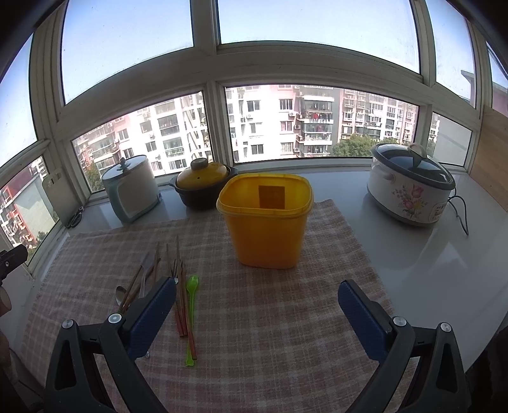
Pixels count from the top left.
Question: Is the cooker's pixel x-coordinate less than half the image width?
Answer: no

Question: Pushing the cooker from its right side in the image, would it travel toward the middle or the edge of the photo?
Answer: the middle

